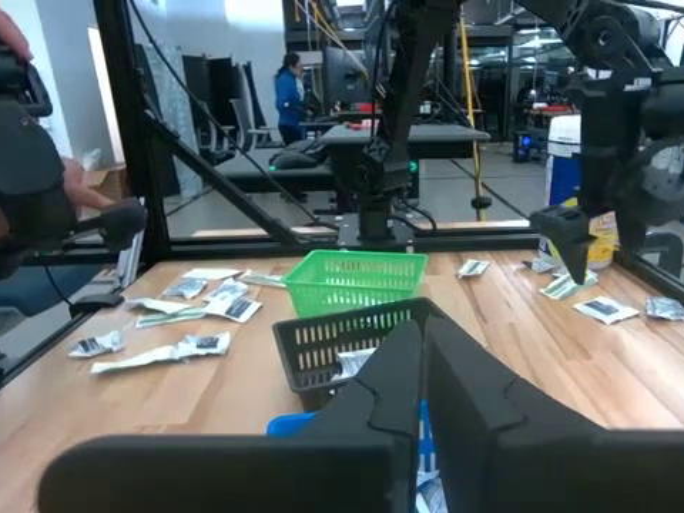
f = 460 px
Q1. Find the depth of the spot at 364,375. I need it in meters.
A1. It's roughly 0.074m from the lens.

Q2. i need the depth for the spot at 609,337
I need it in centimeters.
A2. About 46.6cm from the camera.

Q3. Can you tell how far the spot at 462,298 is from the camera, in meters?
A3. Roughly 0.584m from the viewpoint.

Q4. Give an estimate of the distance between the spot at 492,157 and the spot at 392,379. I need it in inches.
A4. I'd say 165.1in.

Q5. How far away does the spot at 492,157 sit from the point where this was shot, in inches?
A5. Roughly 155.6in from the viewpoint.

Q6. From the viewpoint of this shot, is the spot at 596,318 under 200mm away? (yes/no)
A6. no

